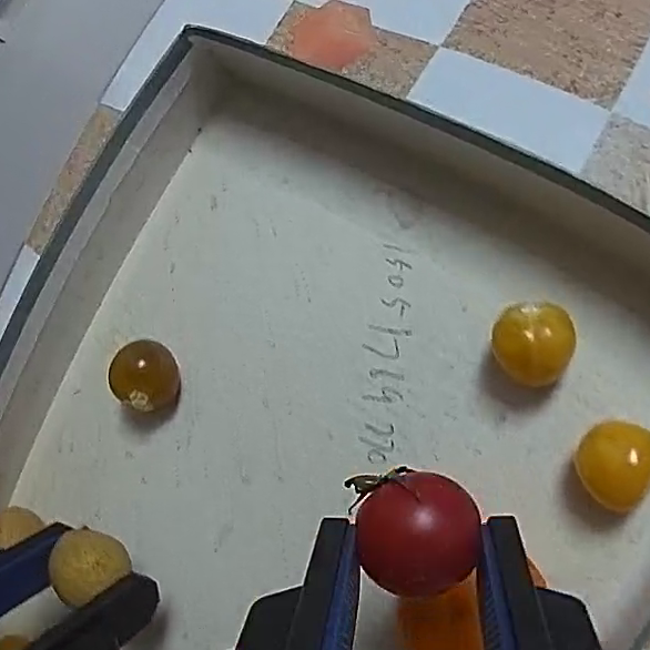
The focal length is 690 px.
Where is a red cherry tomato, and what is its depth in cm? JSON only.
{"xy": [415, 520], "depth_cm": 11.4}
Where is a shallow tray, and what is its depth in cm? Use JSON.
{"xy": [322, 245], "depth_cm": 20.8}
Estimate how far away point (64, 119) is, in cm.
104.7
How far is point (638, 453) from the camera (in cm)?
15.8
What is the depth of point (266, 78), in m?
0.207
